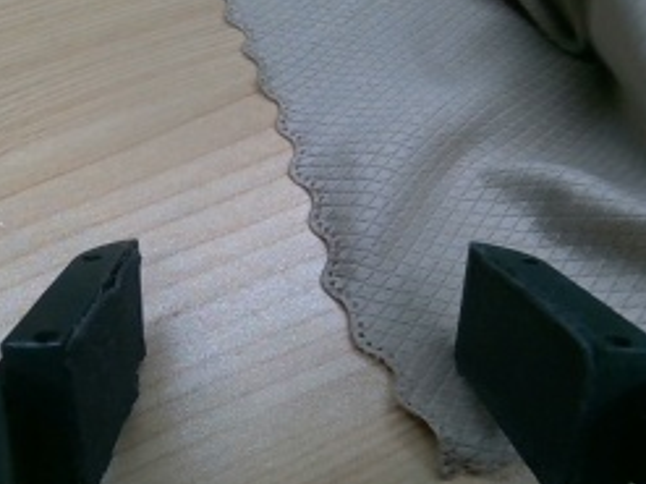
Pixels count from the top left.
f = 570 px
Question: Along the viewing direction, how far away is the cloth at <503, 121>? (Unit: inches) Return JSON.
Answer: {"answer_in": 5.7}

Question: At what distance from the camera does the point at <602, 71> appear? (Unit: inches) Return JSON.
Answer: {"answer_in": 6.2}

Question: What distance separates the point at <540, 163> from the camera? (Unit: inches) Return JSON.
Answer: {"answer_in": 5.4}

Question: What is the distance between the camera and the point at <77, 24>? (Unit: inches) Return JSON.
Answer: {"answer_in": 5.8}

